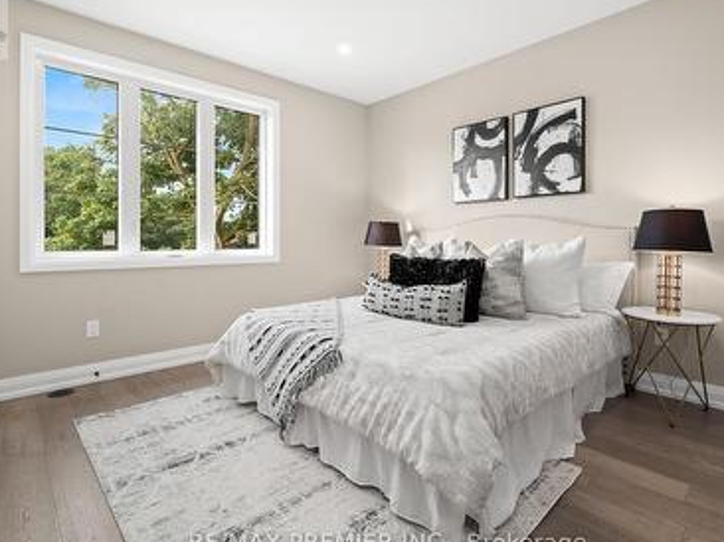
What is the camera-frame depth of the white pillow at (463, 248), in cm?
294.9
